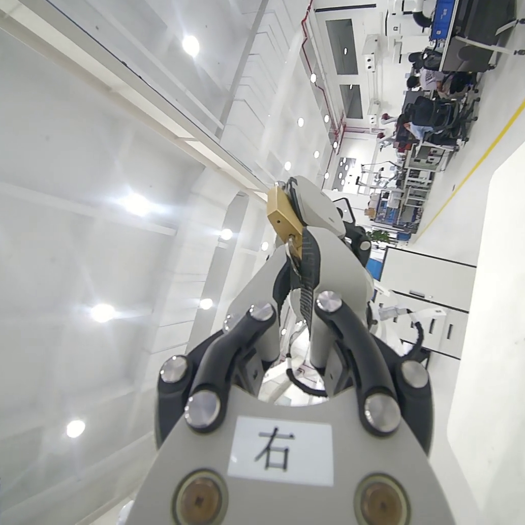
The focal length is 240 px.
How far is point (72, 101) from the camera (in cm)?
250.7
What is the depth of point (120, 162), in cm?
310.9
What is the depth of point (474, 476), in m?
0.32
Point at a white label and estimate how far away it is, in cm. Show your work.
Position in the image: (268, 449)
Endpoints: (231, 446), (333, 455)
Size in the image = √((333 − 231)² + (455 − 446)²) = 102 px
Actual size ≈ 2.5 cm
Distance from the camera = focal length × actual size ÷ size in the image = 240 × 2.5 ÷ 102 = 5.9 cm
